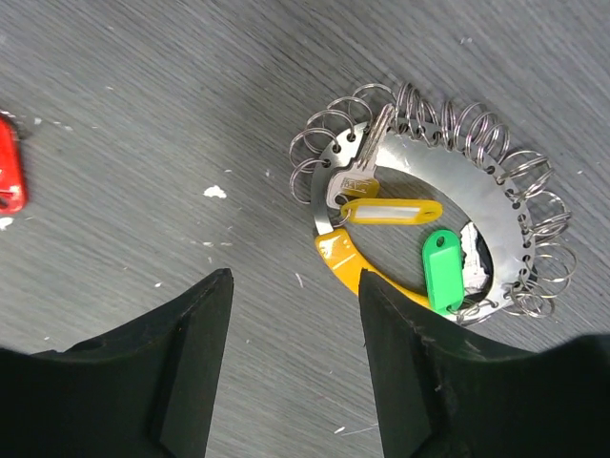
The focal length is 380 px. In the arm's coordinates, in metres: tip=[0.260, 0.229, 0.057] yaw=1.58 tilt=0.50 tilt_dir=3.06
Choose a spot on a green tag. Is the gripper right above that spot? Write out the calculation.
Green tag: pixel (441, 252)
Where the gripper would land: (291, 234)
Gap right in the picture ≈ 0.078 m
Gap up in the picture ≈ -0.009 m
Picture right, in the arm's axes = (cos(yaw), sin(yaw)) = (cos(1.58), sin(1.58)) = (-0.009, 1.000)
Picture up, in the arm's axes = (-sin(yaw), cos(yaw)) = (-1.000, -0.009)
Move = gap right · picture right + gap up · picture up = 0.078 · (-0.009, 1.000) + (-0.009) · (-1.000, -0.009) = (0.008, 0.078) m
Target = tip + move = (0.260, 0.229) + (0.008, 0.078) = (0.268, 0.307) m
Distance to move = √(0.008² + 0.078²) = 0.078 m
Lined up (within 0.02 m)? 0.078 ≥ 0.02, so no
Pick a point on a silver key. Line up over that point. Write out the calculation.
Silver key: pixel (475, 277)
Where the gripper would land: (291, 234)
Gap right in the picture ≈ 0.101 m
Gap up in the picture ≈ -0.027 m
Picture right, in the arm's axes = (cos(yaw), sin(yaw)) = (cos(1.58), sin(1.58)) = (-0.009, 1.000)
Picture up, in the arm's axes = (-sin(yaw), cos(yaw)) = (-1.000, -0.009)
Move = gap right · picture right + gap up · picture up = 0.101 · (-0.009, 1.000) + (-0.027) · (-1.000, -0.009) = (0.026, 0.101) m
Target = tip + move = (0.260, 0.229) + (0.026, 0.101) = (0.286, 0.330) m
Distance to move = √(0.026² + 0.101²) = 0.104 m
Lined up already (within 0.02 m)? 0.104 ≥ 0.02, so no
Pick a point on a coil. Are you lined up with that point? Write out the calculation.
Coil: pixel (473, 133)
Where the gripper would land: (291, 234)
Gap right in the picture ≈ 0.085 m
Gap up in the picture ≈ 0.051 m
Picture right, in the arm's axes = (cos(yaw), sin(yaw)) = (cos(1.58), sin(1.58)) = (-0.009, 1.000)
Picture up, in the arm's axes = (-sin(yaw), cos(yaw)) = (-1.000, -0.009)
Move = gap right · picture right + gap up · picture up = 0.085 · (-0.009, 1.000) + 0.051 · (-1.000, -0.009) = (-0.052, 0.085) m
Target = tip + move = (0.260, 0.229) + (-0.052, 0.085) = (0.208, 0.314) m
Distance to move = √((-0.052)² + 0.085²) = 0.100 m
Lined up (within 0.02 m)? 0.100 ≥ 0.02, so no
